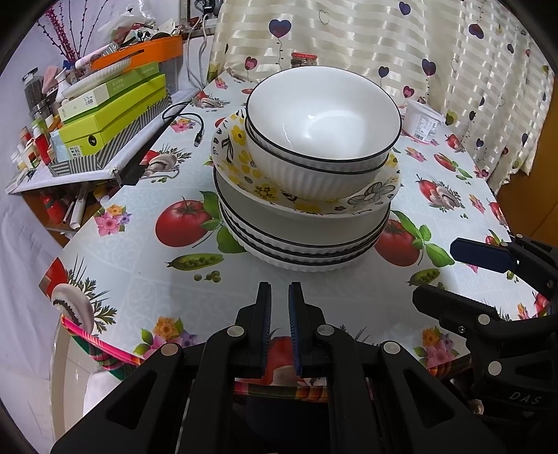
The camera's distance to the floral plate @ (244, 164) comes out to 19.8 cm.
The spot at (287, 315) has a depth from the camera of 17.1 cm.
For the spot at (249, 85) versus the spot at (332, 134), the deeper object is the spot at (249, 85).
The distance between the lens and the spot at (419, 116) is 37.6 cm.
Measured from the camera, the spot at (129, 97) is 30.0 cm away.
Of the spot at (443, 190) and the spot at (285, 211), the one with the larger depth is the spot at (443, 190).
